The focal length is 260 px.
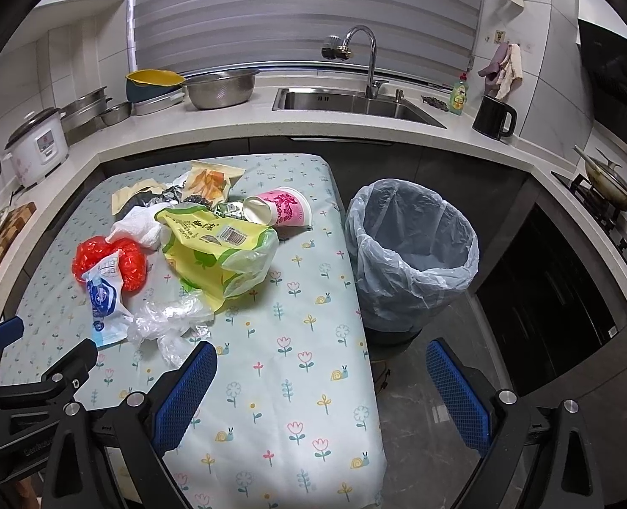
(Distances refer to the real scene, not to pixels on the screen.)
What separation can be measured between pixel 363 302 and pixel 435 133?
0.571 m

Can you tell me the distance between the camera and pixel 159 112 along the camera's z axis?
0.793 meters

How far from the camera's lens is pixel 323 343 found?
0.281 metres

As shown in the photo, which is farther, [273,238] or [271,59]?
[271,59]

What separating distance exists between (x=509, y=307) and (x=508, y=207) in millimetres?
430

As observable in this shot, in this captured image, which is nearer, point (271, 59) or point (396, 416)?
point (396, 416)

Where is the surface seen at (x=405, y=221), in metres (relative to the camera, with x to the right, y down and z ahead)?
(0.207, -0.077, 0.562)

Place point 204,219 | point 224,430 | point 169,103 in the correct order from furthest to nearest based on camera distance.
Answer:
point 169,103 → point 204,219 → point 224,430

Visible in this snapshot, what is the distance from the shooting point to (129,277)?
0.299 meters

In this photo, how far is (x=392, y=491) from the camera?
2.016 ft

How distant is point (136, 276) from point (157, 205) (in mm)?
134

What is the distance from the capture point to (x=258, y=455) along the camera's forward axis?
19.2 centimetres

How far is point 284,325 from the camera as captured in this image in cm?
29.5

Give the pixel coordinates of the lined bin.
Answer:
(410, 257)

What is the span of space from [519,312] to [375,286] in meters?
0.897

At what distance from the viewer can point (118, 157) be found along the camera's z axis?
1.940ft

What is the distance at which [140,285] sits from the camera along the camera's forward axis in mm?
322

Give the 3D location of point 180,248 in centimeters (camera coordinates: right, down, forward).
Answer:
(-18.3, -1.0, 32.8)
